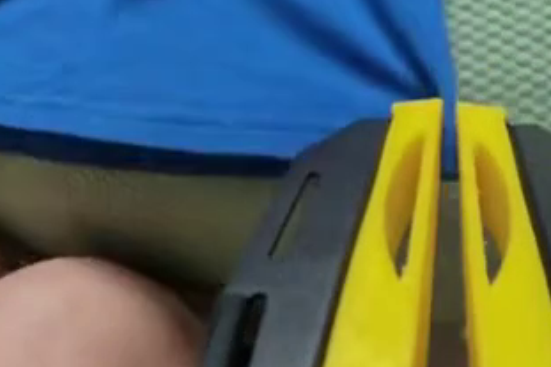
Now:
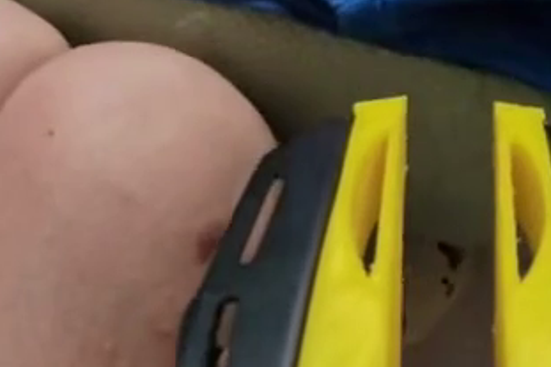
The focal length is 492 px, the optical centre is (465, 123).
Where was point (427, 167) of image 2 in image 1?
hidden
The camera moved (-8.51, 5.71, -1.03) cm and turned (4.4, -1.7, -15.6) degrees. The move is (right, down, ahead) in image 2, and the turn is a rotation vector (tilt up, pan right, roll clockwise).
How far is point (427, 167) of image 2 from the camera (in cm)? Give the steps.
Same point in image 1: hidden, so can't triangulate
Estimated depth ≈ 24.3 cm
